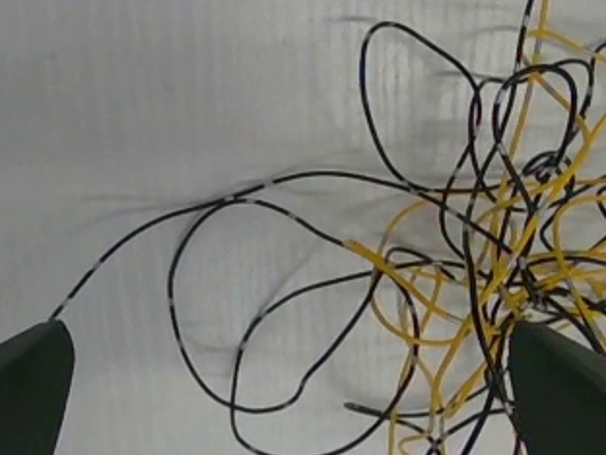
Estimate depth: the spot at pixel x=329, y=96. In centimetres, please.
23.6 cm
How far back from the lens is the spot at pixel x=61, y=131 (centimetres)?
22.8 cm
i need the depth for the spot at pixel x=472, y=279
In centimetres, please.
24.4 cm
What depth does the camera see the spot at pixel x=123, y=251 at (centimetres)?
23.9 cm
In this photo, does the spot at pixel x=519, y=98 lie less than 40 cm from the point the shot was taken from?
yep
